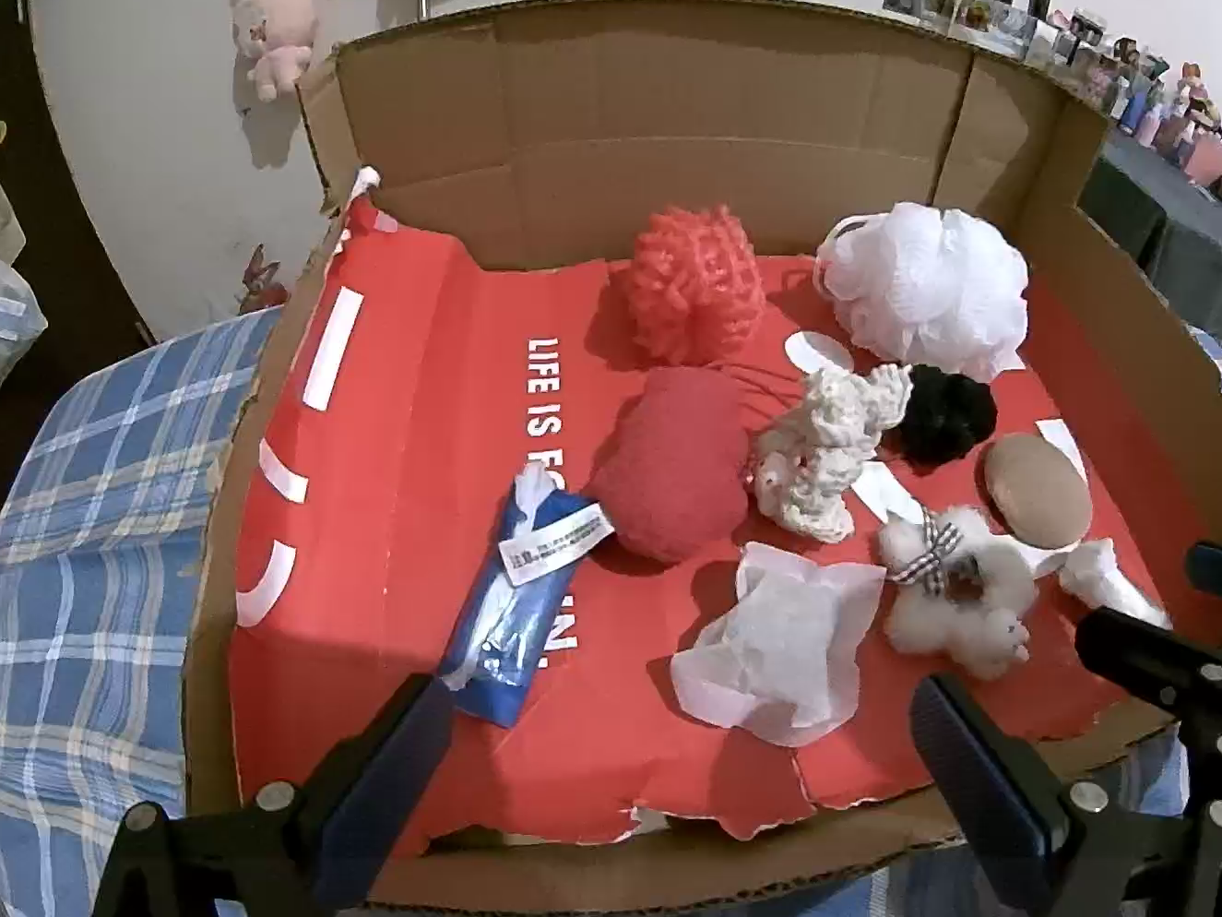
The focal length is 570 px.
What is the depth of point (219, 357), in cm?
23.2
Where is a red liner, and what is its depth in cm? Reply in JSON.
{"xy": [419, 395], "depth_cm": 19.0}
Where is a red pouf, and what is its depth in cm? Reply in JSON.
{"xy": [673, 465], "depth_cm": 16.6}
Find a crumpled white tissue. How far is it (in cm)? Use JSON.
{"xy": [777, 653], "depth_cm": 15.0}
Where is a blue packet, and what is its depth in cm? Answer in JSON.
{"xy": [518, 616], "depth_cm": 15.5}
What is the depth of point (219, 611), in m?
0.103
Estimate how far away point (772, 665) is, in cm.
14.9
